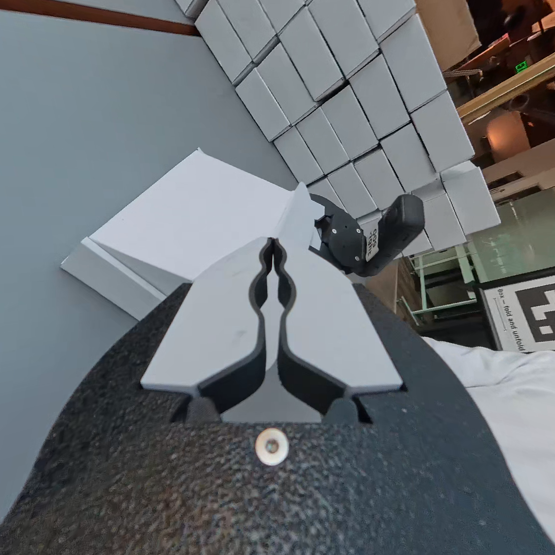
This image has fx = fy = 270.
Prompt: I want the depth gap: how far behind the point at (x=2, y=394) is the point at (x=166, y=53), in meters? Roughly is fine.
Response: 0.19m.

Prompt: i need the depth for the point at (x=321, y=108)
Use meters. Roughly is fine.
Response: 0.44m.

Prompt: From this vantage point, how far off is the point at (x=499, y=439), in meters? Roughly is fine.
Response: 0.39m.

